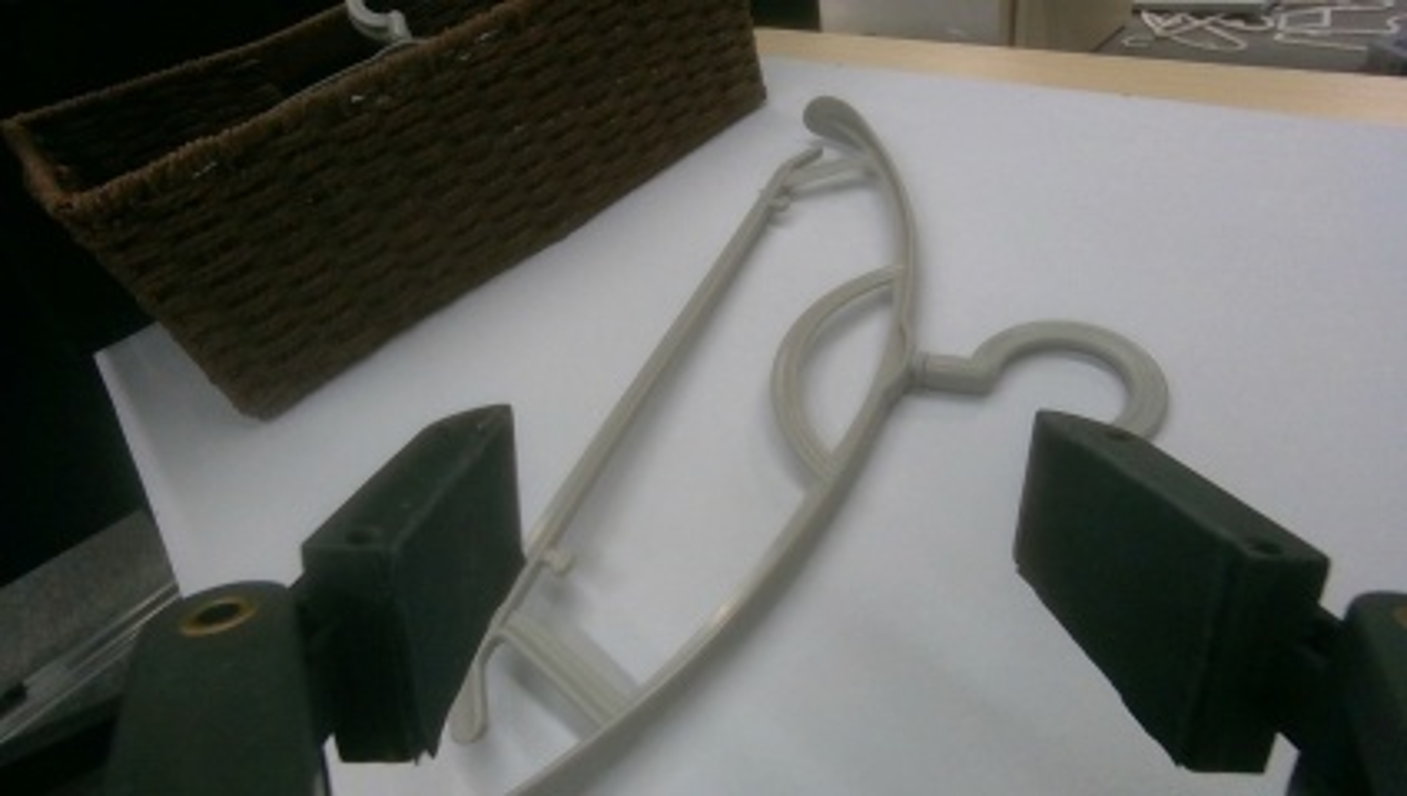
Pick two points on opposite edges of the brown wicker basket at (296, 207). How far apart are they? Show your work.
Physical span ≈ 36.8 cm
Opposite edges: (118, 274), (754, 61)
Span in the image = √((754 - 118)² + (274 - 61)²) = 671 px
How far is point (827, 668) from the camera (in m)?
0.206
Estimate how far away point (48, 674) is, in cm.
110.5
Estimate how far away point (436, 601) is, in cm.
7.4
